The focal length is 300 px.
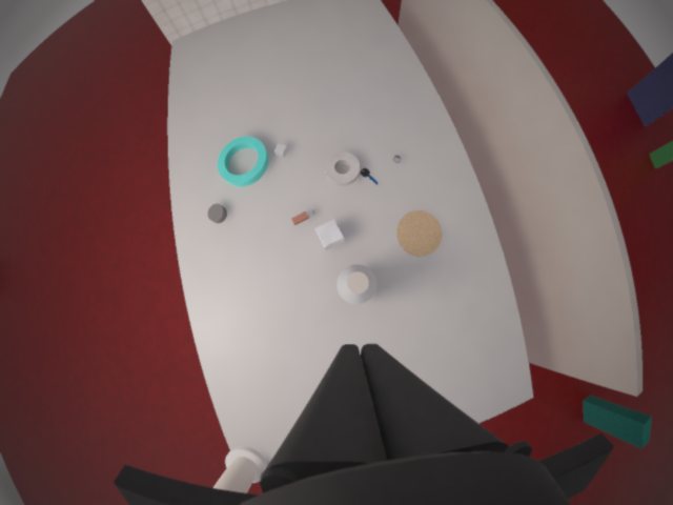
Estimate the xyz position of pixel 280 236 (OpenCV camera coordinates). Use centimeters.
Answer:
(-11.1, -3.2, 57.9)

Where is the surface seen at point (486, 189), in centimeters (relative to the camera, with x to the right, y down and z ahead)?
(43.5, -18.1, 77.5)

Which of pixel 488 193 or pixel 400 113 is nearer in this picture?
pixel 400 113

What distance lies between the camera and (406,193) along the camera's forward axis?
58.1cm

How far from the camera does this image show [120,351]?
138.5 cm

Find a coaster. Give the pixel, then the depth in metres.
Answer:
(419, 233), 0.564 metres

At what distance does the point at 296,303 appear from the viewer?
0.558 meters

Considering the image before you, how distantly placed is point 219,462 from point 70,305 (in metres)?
1.426

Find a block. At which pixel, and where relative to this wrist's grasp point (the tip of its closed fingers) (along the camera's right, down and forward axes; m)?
[329,235], offset (-0.020, -0.068, 0.435)

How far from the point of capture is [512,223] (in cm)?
68.6

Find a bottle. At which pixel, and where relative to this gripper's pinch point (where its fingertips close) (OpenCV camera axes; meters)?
(357, 284), offset (0.020, 0.007, 0.301)

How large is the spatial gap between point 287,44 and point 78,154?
2130 mm

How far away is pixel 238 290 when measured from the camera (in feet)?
1.858

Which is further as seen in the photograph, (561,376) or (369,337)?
(561,376)

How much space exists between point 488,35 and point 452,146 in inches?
11.72

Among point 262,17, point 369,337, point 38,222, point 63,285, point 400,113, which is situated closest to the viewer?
point 369,337

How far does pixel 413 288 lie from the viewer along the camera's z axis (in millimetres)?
553

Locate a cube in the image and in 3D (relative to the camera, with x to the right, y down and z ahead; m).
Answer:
(281, 149), at (-0.114, -0.213, 0.585)

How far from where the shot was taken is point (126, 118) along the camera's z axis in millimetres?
1626

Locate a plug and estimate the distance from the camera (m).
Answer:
[303,217], 0.569 m

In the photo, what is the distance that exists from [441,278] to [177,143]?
678 millimetres

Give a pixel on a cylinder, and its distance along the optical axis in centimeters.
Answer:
(217,214), 57.0 centimeters

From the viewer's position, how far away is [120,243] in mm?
1482
